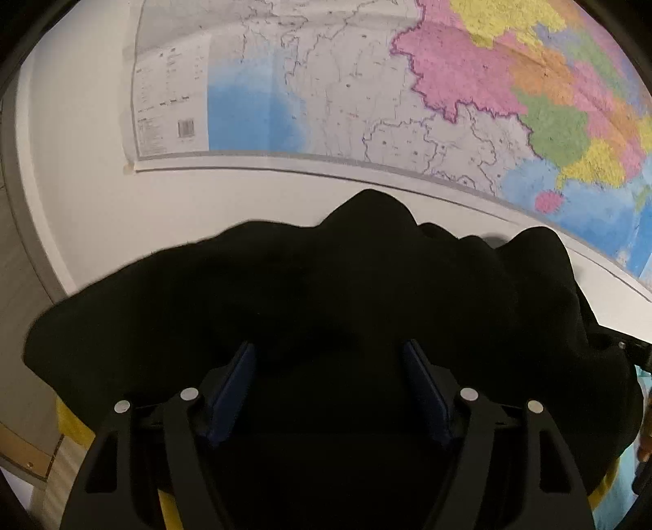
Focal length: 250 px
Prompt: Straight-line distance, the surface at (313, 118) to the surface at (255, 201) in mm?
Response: 109 mm

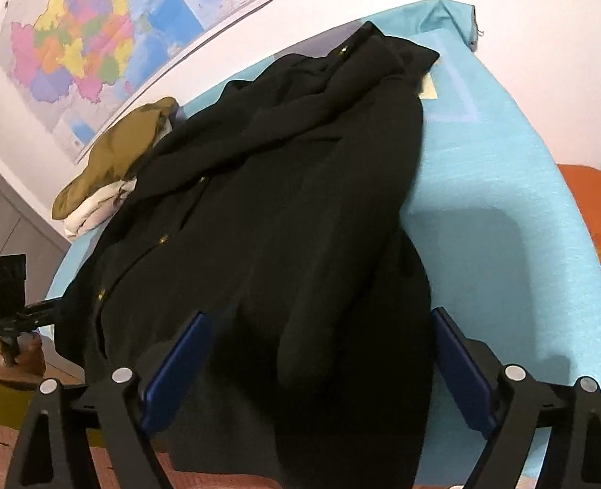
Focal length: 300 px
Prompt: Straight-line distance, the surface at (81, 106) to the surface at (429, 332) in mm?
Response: 966 mm

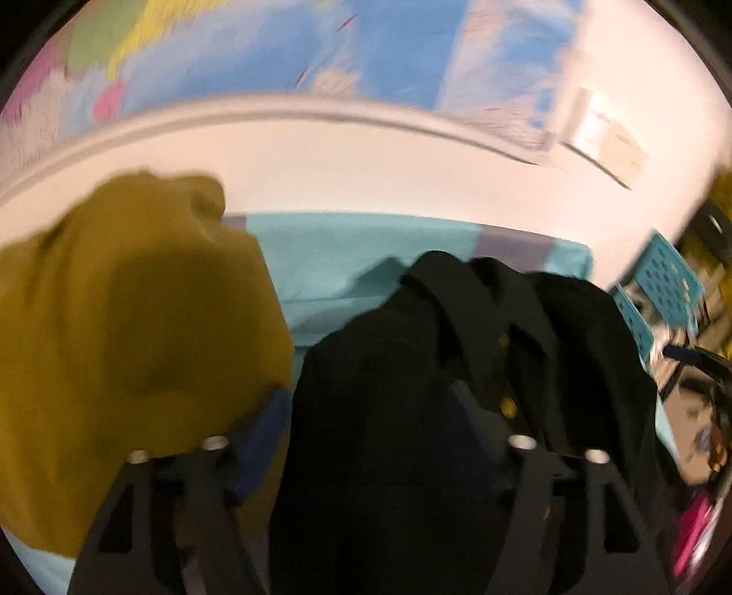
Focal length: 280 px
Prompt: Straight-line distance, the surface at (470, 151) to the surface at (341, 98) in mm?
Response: 133 mm

